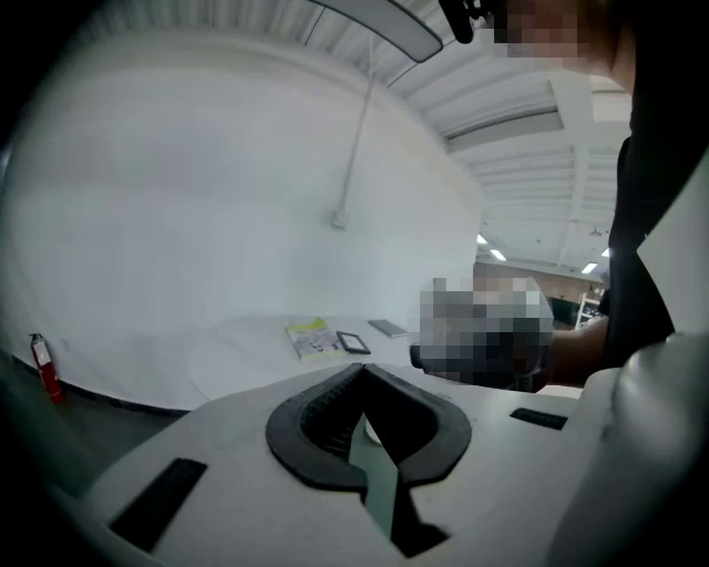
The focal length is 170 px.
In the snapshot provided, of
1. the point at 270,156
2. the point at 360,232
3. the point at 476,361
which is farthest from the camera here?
the point at 360,232

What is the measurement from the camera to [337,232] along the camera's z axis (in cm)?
94.7

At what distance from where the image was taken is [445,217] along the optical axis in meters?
1.478

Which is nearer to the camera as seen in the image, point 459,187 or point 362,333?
point 362,333

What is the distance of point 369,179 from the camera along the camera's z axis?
38.51 inches

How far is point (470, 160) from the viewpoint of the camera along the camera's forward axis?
1.504m

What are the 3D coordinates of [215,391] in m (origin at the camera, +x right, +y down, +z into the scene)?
(-0.369, 0.283, 0.310)

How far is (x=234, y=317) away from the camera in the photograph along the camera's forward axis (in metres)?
0.736

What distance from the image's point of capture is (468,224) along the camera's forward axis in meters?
1.753

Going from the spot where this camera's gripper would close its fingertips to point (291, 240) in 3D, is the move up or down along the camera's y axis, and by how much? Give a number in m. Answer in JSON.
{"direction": "up", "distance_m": 0.275}

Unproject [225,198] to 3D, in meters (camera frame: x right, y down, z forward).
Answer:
(-0.616, -0.396, 0.612)

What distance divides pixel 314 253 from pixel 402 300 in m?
0.838

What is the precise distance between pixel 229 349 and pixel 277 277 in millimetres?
432

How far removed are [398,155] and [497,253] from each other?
5.118 metres

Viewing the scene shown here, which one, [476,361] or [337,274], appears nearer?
[476,361]

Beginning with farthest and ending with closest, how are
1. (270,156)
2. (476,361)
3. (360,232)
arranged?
(360,232)
(270,156)
(476,361)

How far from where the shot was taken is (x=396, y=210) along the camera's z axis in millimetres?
1137

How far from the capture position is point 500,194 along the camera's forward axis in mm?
1916

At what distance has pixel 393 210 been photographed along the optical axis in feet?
3.700

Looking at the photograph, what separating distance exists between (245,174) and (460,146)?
186.8 cm

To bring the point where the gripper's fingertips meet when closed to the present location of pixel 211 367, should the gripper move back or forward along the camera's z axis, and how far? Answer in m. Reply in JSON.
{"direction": "forward", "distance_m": 0.271}

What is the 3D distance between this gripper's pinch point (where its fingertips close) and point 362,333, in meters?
0.802

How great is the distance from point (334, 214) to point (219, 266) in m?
0.660

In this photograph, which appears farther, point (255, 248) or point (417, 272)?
point (417, 272)

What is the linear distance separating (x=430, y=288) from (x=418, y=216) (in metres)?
0.694

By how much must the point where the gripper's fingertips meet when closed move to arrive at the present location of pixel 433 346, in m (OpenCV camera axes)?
(0.057, 0.000, 0.019)

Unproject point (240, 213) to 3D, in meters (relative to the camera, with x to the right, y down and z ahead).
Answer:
(-0.553, -0.334, 0.667)
